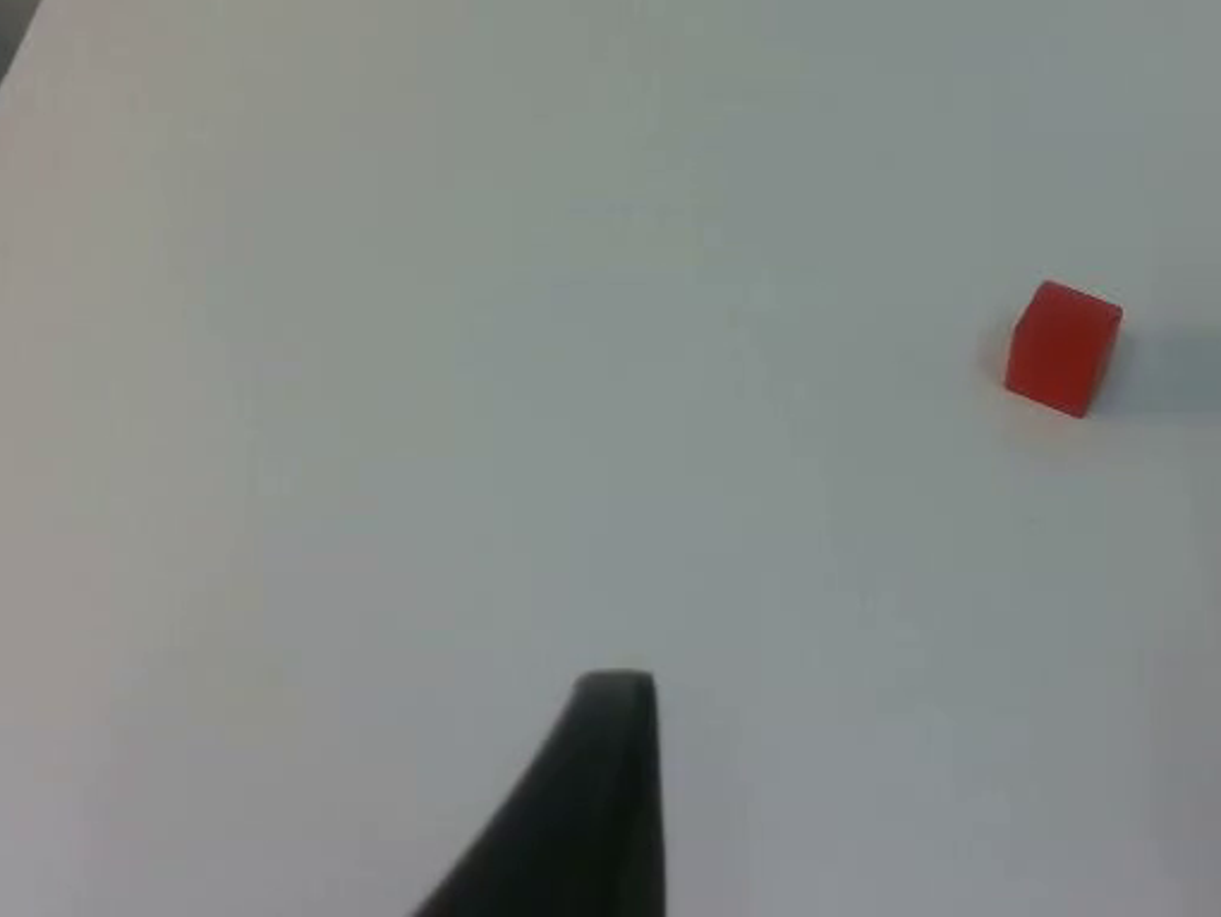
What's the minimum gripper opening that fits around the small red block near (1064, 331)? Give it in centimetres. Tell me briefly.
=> To grasp the small red block near (1064, 331), the gripper must open about 3.0 centimetres.
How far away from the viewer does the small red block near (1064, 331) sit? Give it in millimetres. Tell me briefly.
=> Measured from the camera, the small red block near (1064, 331) is 481 millimetres away.
